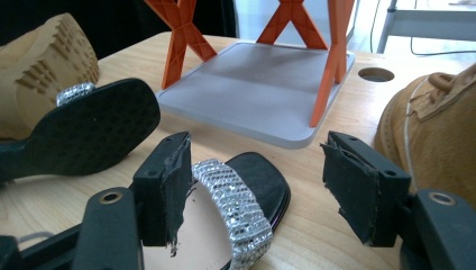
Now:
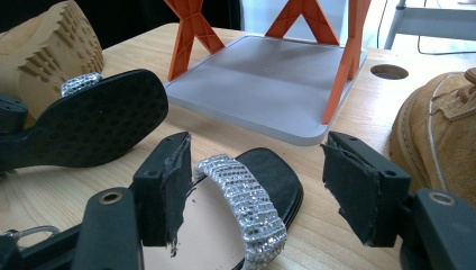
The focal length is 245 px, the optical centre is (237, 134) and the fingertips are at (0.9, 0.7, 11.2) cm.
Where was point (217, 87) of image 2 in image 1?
[209, 94]
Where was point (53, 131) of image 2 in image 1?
[49, 139]
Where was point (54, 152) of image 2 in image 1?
[50, 160]
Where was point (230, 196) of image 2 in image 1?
[218, 198]
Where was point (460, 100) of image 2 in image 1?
[430, 102]
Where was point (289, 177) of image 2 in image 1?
[276, 179]
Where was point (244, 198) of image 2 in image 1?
[230, 200]
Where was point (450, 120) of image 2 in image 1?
[420, 121]
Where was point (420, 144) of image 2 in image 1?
[398, 144]
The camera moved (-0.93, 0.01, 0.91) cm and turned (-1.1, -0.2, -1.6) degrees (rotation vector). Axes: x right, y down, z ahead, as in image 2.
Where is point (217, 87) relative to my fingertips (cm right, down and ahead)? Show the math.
In image 1: (209, 94)
Lens distortion: small
Without the rotation = (209, 94) rotated by (1.1, 0.2, 1.6) degrees = (211, 88)
Parallax in x = 211 − 217 = -6 px, too small to triangulate
Depth ≈ 34.9 cm
Right of the camera = (x − centre x) × depth ÷ focal length = (217 − 237) × 34.9 ÷ 245 = -2.8 cm
Down from the camera = (y − centre y) × depth ÷ focal length = (87 − 134) × 34.9 ÷ 245 = -6.7 cm
Offset = (right, down, depth) − fingertips = (-2.8, -6.7, 34.9) − (0.9, 0.7, 11.2) = (-3.7, -7.4, 23.7) cm
Would closing now pinch that exact spot? no
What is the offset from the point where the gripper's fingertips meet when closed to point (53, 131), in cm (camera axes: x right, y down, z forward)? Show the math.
In image 1: (49, 139)
Lens distortion: small
Without the rotation = (49, 139) rotated by (1.1, 0.2, 1.6) degrees = (50, 129)
Parallax in x = 50 − 53 = -3 px, too small to triangulate
Depth ≈ 21.0 cm
Right of the camera ≈ -16.0 cm
Down from the camera ≈ -0.3 cm
Offset = (right, down, depth) − fingertips = (-16.0, -0.3, 21.0) − (0.9, 0.7, 11.2) = (-16.9, -1.0, 9.8) cm
Would closing now pinch that exact spot? no
